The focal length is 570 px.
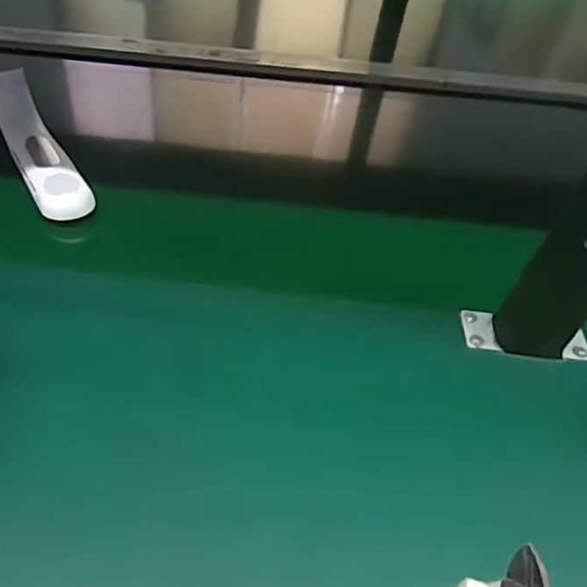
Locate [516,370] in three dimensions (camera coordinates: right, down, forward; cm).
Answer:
(17.5, 6.3, 47.0)

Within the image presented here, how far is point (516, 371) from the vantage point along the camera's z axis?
47.0cm

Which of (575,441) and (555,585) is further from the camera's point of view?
(575,441)

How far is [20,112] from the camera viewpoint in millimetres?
597

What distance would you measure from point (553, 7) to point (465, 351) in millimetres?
2097

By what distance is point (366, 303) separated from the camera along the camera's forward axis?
496mm

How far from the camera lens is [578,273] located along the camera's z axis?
43.1 cm

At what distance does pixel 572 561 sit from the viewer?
392 mm

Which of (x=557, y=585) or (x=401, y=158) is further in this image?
(x=401, y=158)

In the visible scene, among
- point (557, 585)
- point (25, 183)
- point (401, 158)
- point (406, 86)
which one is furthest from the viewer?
point (401, 158)

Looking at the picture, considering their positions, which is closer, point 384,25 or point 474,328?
point 474,328

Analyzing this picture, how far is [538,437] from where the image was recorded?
43.0 centimetres

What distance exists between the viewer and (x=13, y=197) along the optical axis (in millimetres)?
546

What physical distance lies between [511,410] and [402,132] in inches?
96.95

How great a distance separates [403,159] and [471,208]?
1.323 meters

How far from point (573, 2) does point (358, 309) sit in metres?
2.083

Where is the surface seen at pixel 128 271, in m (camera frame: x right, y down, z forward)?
(-0.144, -0.019, 0.484)

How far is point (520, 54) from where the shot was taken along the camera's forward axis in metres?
2.292

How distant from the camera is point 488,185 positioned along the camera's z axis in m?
1.440

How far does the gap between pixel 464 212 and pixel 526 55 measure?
1.174 m

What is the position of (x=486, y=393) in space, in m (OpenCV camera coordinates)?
(0.147, 0.079, 0.453)

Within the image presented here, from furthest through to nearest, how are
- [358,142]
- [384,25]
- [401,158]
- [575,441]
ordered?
1. [401,158]
2. [358,142]
3. [384,25]
4. [575,441]
